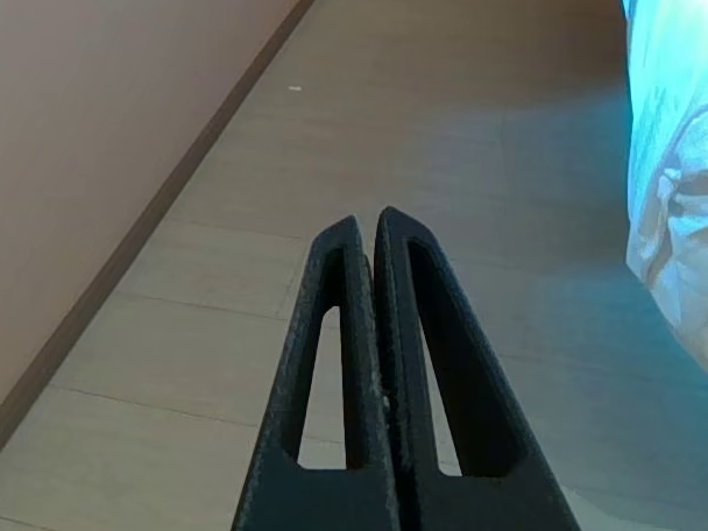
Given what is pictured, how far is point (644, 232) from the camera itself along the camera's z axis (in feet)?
2.18

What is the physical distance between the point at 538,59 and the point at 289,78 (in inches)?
22.23

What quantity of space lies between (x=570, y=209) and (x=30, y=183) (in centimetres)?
85.9

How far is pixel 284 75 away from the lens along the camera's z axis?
162.2 cm

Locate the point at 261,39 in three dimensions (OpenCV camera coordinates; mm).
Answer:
(-199, -479, 1604)

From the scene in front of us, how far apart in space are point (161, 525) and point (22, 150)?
44.5 cm

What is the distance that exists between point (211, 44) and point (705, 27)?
0.91 metres

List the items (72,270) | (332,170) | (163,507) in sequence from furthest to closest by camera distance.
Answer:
(332,170) > (72,270) > (163,507)

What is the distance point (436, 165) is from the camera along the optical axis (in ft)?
4.55

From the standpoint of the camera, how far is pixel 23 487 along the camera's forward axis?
83.5 cm

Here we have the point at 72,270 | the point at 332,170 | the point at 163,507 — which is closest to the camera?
the point at 163,507

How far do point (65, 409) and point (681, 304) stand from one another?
0.70m

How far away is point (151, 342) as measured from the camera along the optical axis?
1.01 m

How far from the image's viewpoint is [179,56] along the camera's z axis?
1217mm

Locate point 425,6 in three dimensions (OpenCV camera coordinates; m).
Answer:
(0.176, -0.656, 1.948)

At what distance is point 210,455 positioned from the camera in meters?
0.88

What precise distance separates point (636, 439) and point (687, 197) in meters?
0.46

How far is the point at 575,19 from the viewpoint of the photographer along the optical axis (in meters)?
1.93

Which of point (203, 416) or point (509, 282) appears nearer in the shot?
point (203, 416)

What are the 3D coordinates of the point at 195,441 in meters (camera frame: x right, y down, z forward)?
(-0.192, 0.211, 0.897)

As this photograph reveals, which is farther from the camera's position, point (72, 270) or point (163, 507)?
point (72, 270)

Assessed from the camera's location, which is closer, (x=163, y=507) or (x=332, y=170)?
(x=163, y=507)

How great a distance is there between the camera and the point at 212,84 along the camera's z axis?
137.3 centimetres
